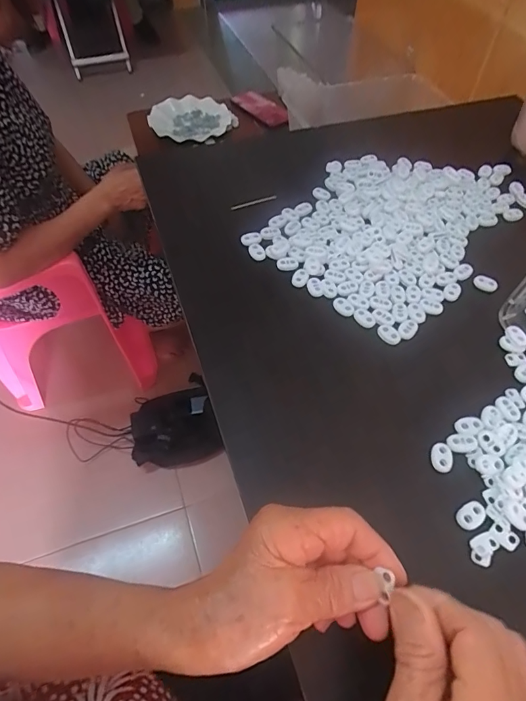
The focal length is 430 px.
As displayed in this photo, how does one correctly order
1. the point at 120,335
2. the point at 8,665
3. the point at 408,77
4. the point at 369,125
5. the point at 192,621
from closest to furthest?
1. the point at 192,621
2. the point at 8,665
3. the point at 369,125
4. the point at 408,77
5. the point at 120,335

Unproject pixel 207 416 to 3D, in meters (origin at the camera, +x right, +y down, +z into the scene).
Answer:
(-0.144, 0.172, 1.115)

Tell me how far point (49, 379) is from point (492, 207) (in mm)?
1494

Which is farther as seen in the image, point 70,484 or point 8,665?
point 70,484

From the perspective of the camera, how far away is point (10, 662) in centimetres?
25.0

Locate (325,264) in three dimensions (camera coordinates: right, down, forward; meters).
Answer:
(0.064, -0.090, 0.445)

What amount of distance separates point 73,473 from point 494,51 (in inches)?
50.22

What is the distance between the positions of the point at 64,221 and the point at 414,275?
2.093 ft

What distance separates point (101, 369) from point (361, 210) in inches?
51.70

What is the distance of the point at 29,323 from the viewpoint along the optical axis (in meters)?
0.97

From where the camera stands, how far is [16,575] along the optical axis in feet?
0.94

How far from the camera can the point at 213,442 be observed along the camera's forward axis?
109.5 centimetres

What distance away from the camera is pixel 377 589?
0.23 meters

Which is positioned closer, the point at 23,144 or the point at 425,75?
the point at 23,144

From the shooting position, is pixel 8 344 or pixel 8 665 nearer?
pixel 8 665

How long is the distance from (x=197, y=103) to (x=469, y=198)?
791 millimetres

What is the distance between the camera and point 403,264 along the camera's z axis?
44.7cm

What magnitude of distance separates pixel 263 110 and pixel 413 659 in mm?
1106

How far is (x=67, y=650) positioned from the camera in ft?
0.78

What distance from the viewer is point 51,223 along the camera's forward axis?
0.78 m

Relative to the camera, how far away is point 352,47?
116.4 cm

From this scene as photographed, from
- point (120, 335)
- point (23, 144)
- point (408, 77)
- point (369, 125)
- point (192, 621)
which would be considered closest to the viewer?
point (192, 621)

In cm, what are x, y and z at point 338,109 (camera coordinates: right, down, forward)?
(15.7, -49.9, 88.9)
